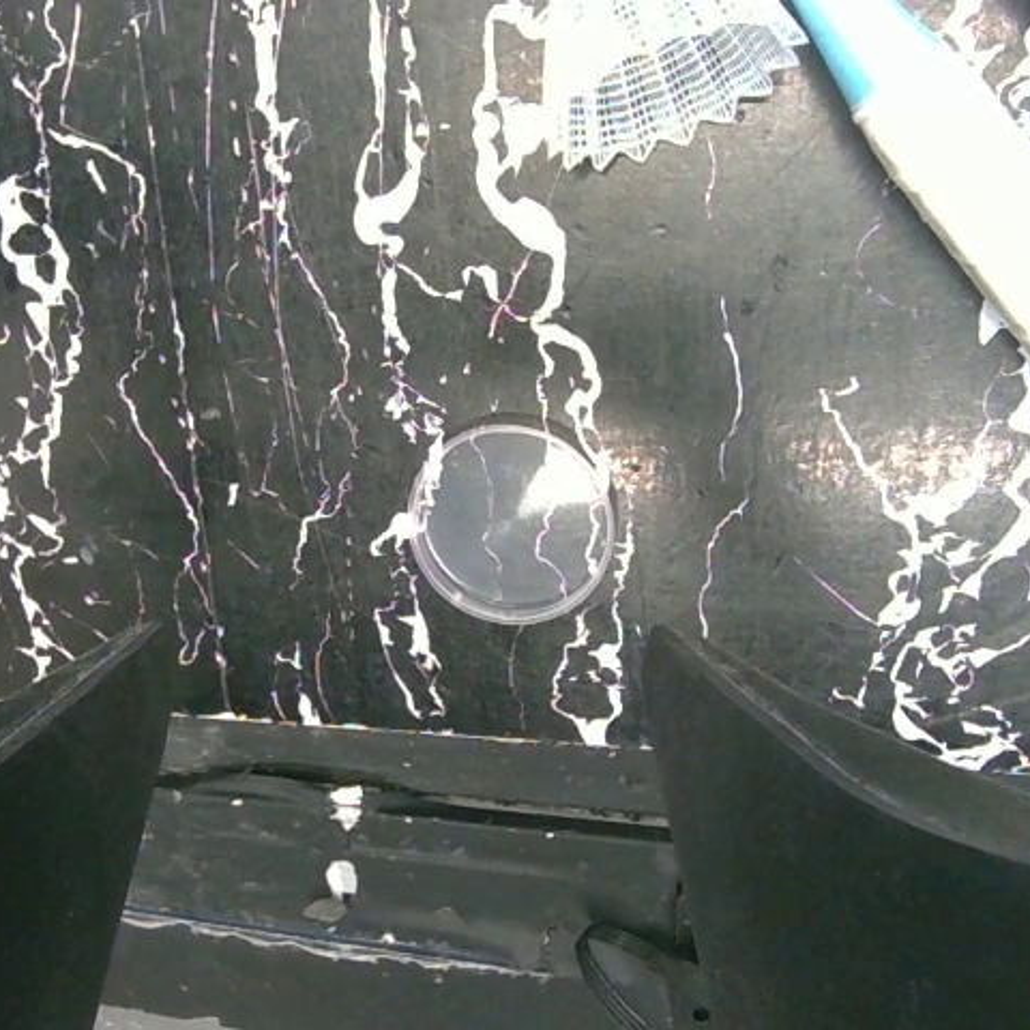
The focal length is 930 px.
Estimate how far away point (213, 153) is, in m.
0.292
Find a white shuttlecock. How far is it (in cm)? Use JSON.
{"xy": [653, 63], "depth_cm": 23.9}
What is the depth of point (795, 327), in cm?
26.2
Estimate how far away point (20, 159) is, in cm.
31.0
